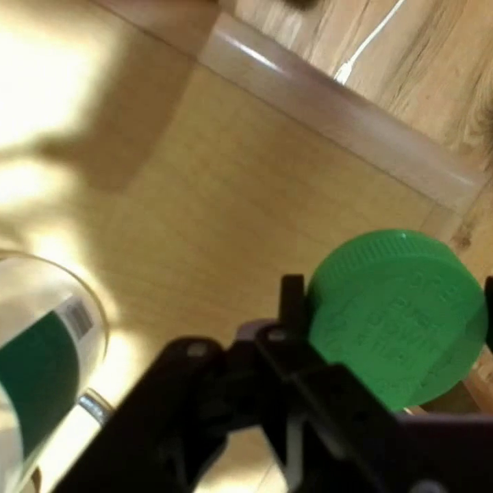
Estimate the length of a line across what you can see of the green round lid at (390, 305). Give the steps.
Physical span ≈ 5.7 cm
Endpoints: (327, 257), (470, 368)
Span in pixels = √((470 − 327)² + (368 − 257)²) = 181 px
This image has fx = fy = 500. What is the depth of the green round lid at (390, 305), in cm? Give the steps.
Distance = focal length × physical span ÷ span in pixels = 500 × 5.7 ÷ 181 = 15.7 cm
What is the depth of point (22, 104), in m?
0.22
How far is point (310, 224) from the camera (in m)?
0.25
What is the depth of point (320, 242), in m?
0.25
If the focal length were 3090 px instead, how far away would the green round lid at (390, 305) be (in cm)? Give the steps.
Distance = focal length × physical span ÷ span in pixels = 3090 × 5.7 ÷ 181 = 97.3 cm
